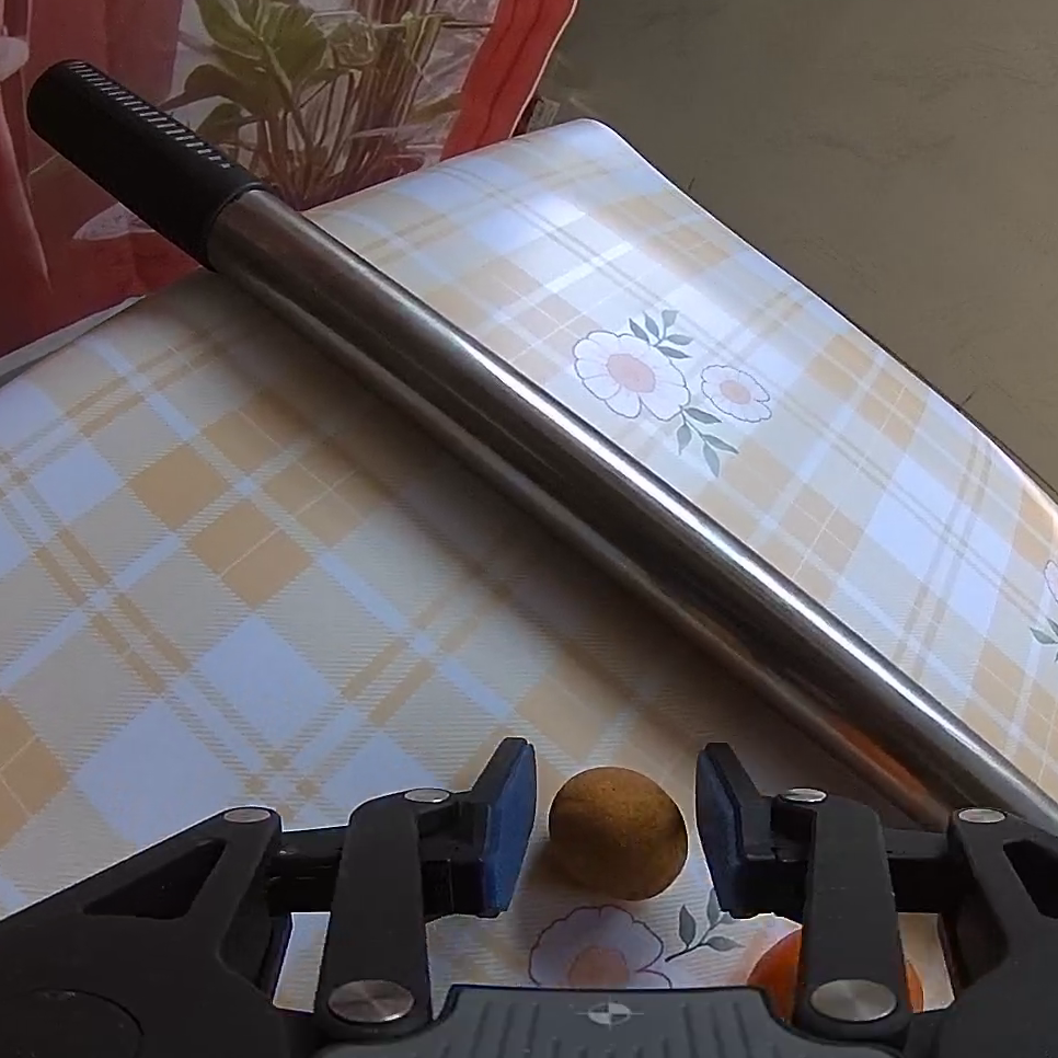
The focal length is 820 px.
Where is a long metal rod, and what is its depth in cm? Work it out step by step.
Location: (514, 430)
Opposite edges: (626, 585), (690, 503)
Size in pixels = sqrt((690 - 626)**2 + (585 - 503)**2) = 104 px
Real size ~ 2.5 cm
Distance from the camera = focal length * real size / size in pixels = 820 * 2.5 / 104 = 19.7 cm
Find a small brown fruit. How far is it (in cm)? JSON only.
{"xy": [617, 837], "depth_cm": 14.8}
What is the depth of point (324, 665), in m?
0.170
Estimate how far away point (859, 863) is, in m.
0.086
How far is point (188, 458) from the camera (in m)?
0.182
